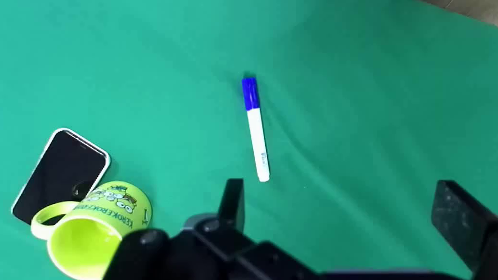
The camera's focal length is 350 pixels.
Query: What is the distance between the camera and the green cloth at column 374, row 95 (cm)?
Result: Somewhere near 43.0 cm.
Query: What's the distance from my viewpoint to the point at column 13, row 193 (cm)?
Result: 49.1 cm or so.
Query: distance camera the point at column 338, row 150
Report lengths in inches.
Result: Roughly 17.8 in.
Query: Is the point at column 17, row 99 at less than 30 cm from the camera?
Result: No
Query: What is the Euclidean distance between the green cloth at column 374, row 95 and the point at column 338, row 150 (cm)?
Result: I get 8.1 cm.
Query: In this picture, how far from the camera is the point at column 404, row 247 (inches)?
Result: About 19.1 in from the camera.
